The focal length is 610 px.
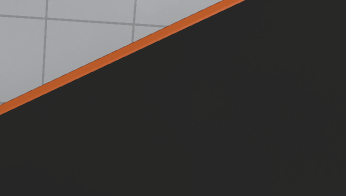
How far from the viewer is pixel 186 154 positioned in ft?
0.49

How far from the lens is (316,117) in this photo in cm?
15.2

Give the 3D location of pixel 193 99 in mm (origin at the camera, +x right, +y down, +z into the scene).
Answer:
(5, 0, 149)

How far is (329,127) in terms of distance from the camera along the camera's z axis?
15.3 cm

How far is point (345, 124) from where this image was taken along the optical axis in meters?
0.15

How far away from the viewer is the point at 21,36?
5.96 inches

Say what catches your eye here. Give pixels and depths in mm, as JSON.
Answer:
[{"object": "phone", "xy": [215, 164], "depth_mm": 151}]

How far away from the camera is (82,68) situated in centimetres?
14.7

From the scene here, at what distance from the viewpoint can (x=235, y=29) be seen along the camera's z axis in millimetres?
148

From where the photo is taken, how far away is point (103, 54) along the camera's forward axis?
154mm
